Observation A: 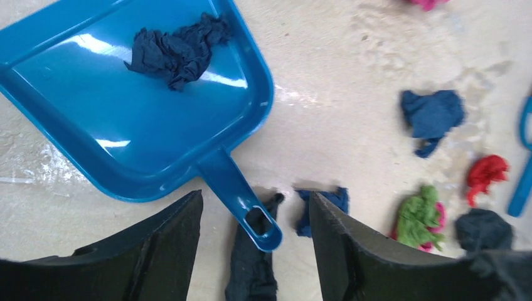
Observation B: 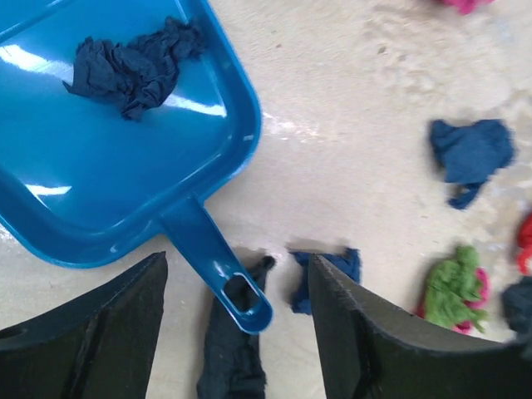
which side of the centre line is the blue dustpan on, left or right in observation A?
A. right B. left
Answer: B. left
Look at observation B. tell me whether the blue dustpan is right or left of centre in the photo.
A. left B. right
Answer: A. left
